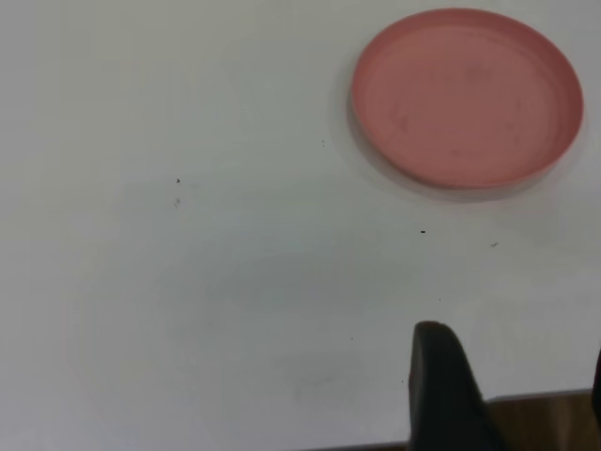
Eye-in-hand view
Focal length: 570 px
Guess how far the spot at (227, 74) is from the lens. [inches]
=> 21.6
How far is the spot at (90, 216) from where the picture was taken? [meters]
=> 0.484
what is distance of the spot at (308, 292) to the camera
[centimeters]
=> 45.0
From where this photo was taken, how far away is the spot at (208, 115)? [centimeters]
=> 52.9
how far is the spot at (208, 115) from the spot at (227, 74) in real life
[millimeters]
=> 50
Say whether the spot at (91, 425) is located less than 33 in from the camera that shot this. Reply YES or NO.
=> YES.
